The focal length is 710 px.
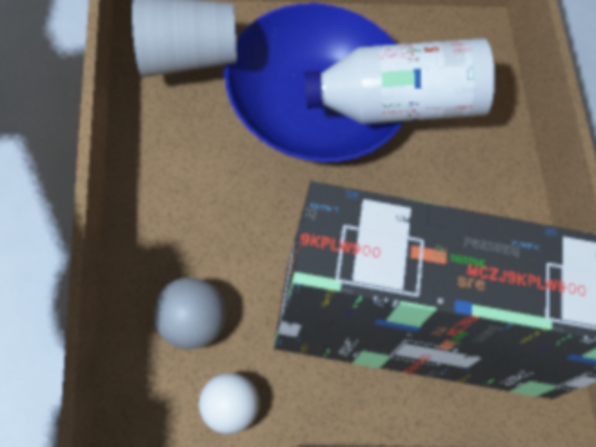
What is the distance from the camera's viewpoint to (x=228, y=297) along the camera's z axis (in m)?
0.561

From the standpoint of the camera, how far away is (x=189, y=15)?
0.557m

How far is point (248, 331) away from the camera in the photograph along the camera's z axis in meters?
0.552

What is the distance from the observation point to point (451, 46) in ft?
1.825

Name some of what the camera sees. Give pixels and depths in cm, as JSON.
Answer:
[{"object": "box", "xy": [467, 295], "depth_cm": 41.5}, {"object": "cup", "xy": [182, 33], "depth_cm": 55.6}, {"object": "ball", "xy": [229, 404], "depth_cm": 48.6}, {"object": "bowl", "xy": [280, 80], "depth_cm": 64.6}]

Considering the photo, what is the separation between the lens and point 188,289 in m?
0.507

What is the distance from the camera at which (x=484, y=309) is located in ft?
1.355

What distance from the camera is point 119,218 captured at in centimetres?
57.8

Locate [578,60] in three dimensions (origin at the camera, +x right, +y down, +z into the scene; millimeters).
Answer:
(274, -159, 702)

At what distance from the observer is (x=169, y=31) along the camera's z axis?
55.4 centimetres

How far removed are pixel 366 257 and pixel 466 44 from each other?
23.0 centimetres

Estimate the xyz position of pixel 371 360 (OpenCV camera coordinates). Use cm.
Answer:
(5.5, 10.4, 53.3)

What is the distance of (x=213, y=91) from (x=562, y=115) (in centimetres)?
30.2
